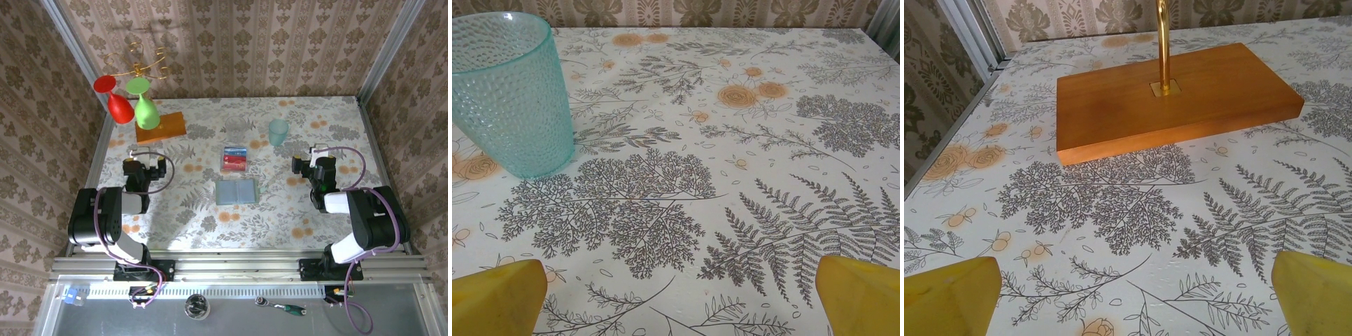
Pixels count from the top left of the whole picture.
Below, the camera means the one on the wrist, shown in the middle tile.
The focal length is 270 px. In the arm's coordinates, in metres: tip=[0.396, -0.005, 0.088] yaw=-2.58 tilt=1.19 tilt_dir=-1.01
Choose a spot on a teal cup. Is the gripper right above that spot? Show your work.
Teal cup: at (508, 91)
Where the gripper would land: (679, 325)
Error right in the image: about -0.091 m
Error up in the image: about 0.092 m
Image right, in the arm's axes = (cos(yaw), sin(yaw)) = (cos(-2.58), sin(-2.58)) = (-0.846, -0.533)
Image up, in the arm's axes = (-sin(yaw), cos(yaw)) = (0.533, -0.846)
Move = error right * image right + error up * image up = -0.091 * (-0.846, -0.533) + 0.092 * (0.533, -0.846) = (0.126, -0.029) m
New position = tip + move = (0.396, -0.005) + (0.126, -0.029) = (0.522, -0.034) m
Length of the move = sqrt(0.126^2 + (-0.029)^2) = 0.129 m
Lined up (within 0.02 m)? 0.129 >= 0.02, so no
